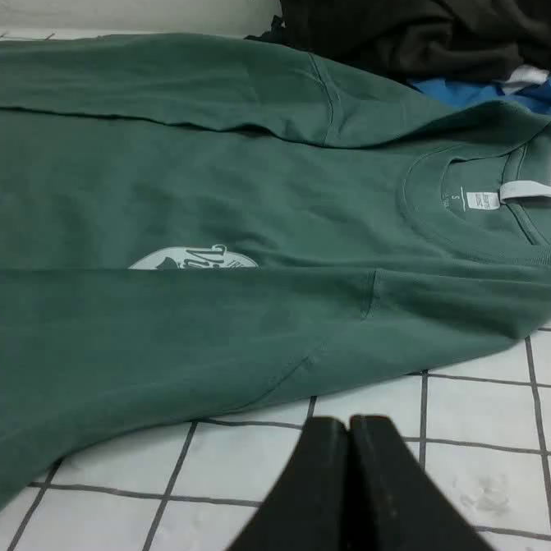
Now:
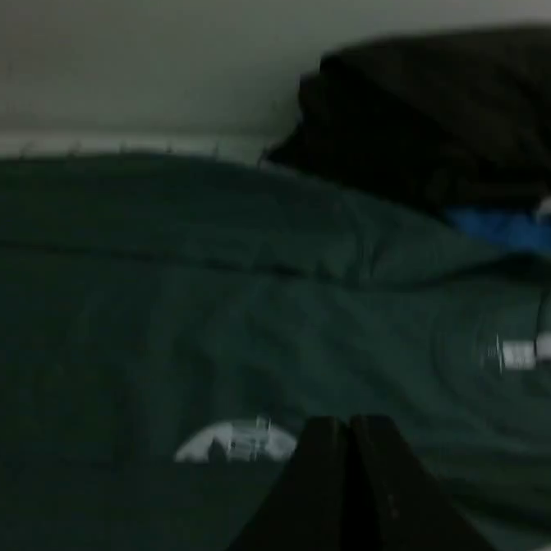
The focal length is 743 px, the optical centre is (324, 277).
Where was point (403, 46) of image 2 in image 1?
out of view
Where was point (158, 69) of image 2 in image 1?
out of view
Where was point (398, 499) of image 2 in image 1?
on the gripper
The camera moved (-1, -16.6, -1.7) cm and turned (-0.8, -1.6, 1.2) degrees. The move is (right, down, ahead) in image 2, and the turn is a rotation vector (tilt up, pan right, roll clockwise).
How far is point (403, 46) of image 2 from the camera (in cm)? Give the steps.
Match in image 1: out of view, so can't triangulate
Depth: about 74.4 cm
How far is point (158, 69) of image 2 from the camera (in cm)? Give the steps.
Match in image 1: out of view, so can't triangulate
Depth: about 76.4 cm
